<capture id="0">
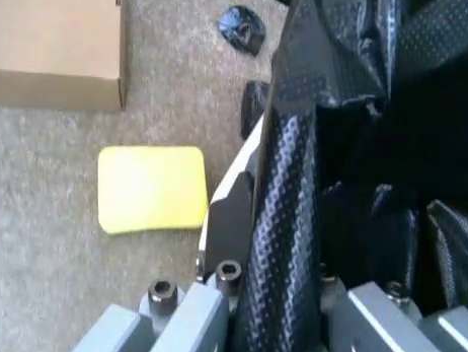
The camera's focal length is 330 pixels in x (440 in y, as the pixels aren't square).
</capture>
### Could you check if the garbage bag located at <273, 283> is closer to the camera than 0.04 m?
No.

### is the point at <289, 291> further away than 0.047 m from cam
Yes.

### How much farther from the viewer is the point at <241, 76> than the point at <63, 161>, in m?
Approx. 0.092 m.

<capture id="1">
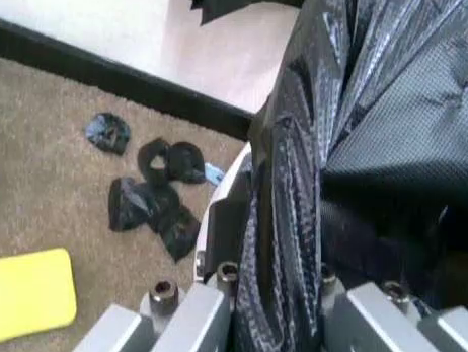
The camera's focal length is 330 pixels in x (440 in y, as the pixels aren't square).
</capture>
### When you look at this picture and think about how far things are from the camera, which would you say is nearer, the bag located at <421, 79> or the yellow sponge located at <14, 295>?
The bag.

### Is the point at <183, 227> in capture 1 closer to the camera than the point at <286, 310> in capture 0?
No.

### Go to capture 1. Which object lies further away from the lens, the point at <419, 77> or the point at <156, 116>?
The point at <156, 116>.

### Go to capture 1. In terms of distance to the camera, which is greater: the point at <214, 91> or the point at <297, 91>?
The point at <214, 91>.

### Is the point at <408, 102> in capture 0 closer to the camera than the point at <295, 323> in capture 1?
No.

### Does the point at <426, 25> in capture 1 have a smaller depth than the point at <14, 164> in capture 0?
Yes.

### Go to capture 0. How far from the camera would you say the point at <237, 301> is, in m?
Approx. 0.092 m.

